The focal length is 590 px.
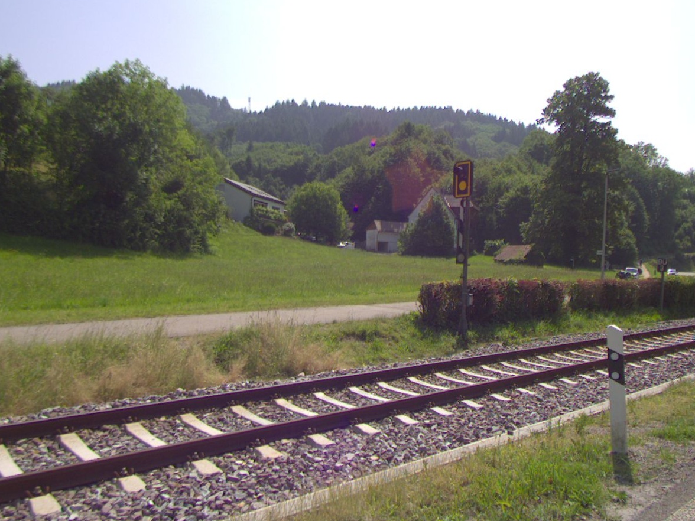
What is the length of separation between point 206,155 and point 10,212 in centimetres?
1789

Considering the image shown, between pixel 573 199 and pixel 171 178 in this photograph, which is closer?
pixel 171 178

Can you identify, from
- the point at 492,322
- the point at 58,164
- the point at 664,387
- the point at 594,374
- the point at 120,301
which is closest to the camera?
the point at 664,387

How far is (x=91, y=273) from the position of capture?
3164 cm

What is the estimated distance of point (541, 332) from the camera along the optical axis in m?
15.4

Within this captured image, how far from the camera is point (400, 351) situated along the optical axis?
12844 mm

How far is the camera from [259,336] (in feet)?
35.3

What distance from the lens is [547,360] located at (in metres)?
11.4

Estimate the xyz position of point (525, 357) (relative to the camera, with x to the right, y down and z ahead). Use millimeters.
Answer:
(3415, 1803, 11342)

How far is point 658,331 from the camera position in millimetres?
16427

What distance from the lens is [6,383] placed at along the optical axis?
7465 millimetres

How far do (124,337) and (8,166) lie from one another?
46.9 m

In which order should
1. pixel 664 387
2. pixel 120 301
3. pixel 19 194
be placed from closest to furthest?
pixel 664 387
pixel 120 301
pixel 19 194

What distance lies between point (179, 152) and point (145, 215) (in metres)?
7.39

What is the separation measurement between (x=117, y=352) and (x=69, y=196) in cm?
5524

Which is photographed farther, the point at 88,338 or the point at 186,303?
the point at 186,303

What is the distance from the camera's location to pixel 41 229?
43.8 m

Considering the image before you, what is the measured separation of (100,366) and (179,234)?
47037mm

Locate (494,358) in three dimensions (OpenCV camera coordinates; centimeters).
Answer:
(272, 176, 1094)

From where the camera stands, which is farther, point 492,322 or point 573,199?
point 573,199

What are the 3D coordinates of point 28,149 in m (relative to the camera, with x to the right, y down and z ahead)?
(-24.51, -8.21, 44.68)

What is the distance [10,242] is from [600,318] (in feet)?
126

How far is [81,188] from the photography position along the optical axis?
46145 mm
